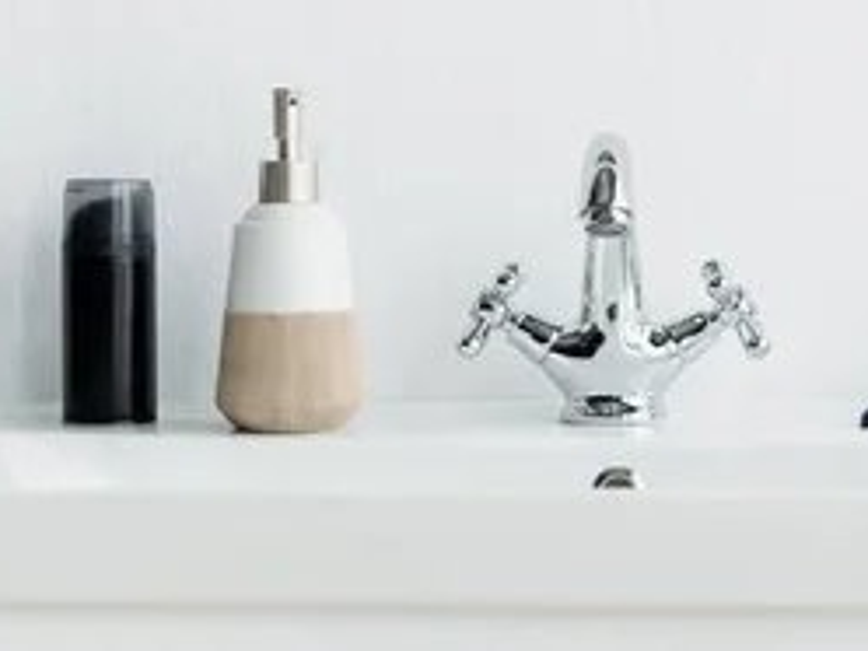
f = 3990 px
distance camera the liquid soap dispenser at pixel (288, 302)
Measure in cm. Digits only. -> 218.3
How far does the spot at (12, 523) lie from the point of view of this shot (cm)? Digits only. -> 190.9
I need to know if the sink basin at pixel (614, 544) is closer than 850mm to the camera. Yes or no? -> No
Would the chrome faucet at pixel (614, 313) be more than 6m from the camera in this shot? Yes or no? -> No
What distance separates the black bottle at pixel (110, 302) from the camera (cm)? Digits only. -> 224.5
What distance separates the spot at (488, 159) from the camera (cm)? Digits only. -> 232.8
